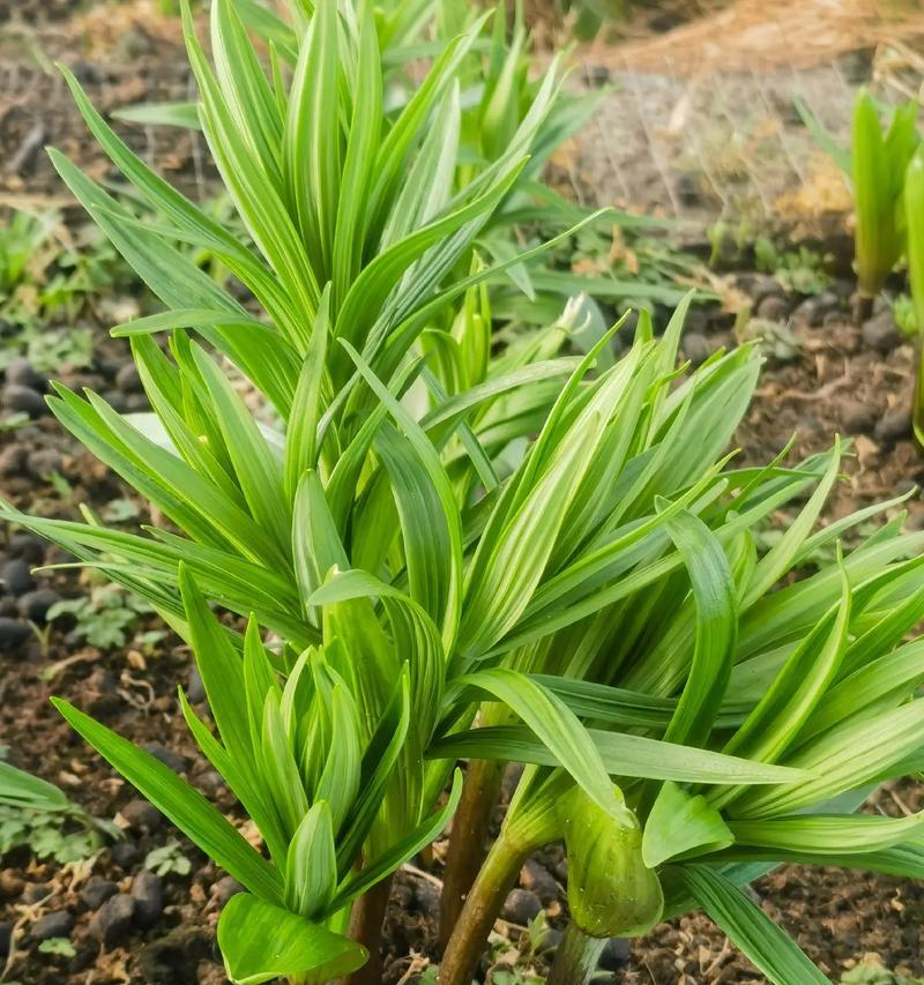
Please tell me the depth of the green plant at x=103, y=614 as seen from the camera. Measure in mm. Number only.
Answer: 709
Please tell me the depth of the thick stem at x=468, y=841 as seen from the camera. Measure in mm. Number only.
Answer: 557
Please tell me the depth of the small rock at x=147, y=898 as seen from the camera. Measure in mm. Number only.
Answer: 602
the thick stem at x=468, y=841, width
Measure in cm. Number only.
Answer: 1.2
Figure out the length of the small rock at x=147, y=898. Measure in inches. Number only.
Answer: 0.8
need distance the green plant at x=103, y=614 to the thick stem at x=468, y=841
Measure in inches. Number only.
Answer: 8.5
